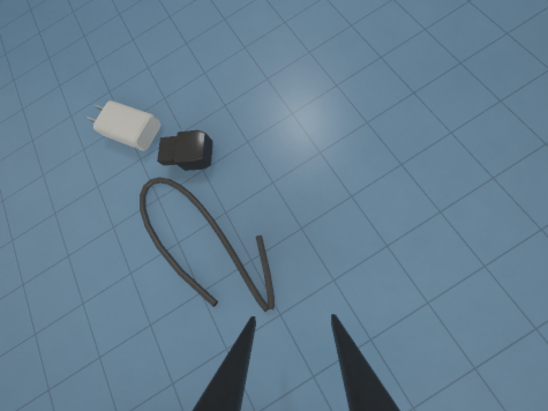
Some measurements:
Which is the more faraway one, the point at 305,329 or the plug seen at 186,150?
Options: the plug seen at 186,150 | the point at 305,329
the plug seen at 186,150
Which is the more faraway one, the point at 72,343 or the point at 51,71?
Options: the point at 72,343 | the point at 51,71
the point at 51,71
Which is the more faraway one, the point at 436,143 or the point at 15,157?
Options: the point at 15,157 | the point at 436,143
the point at 15,157
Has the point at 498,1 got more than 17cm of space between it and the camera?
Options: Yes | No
Yes
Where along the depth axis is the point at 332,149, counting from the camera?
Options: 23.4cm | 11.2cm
23.4cm
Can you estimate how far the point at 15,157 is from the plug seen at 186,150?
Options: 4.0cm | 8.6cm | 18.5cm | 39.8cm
18.5cm
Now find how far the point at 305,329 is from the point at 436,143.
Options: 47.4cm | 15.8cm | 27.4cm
15.8cm
